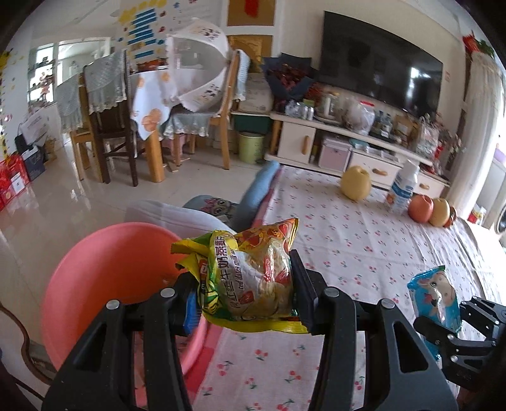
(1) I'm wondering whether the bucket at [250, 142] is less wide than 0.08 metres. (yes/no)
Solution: no
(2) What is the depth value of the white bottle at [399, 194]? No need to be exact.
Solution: It's roughly 36 centimetres from the lens.
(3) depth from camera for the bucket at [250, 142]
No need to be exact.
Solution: Its depth is about 148 centimetres.
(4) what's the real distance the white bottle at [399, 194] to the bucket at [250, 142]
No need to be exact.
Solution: roughly 127 centimetres
